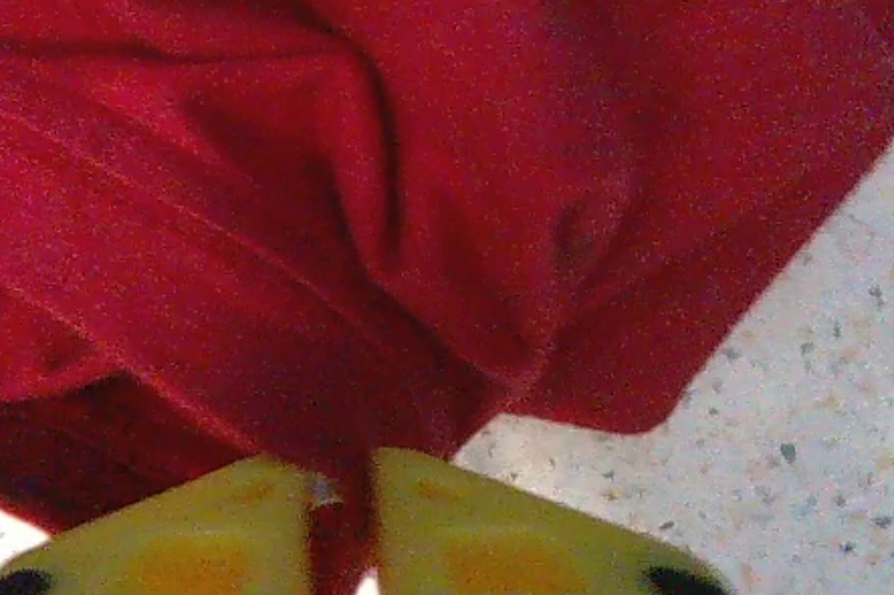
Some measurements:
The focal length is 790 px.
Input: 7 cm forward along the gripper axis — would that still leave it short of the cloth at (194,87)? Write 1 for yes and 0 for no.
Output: 0
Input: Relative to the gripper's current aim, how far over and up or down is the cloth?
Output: 1.9 cm left, 3.9 cm up
